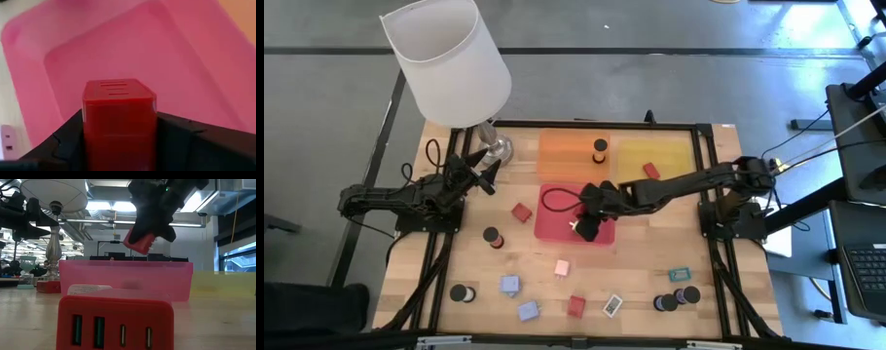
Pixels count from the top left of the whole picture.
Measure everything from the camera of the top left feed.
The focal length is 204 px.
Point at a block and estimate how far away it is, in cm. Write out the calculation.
Position in the image: (118, 131)
Endpoints: (84, 137), (156, 137)
Apparent size = 156 - 84 = 72 px
True size: about 2.7 cm
Depth = focal length * true size / apparent size = 204 * 2.7 / 72 = 7.7 cm
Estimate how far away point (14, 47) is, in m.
0.214
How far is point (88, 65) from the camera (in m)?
0.246
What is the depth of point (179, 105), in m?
0.211
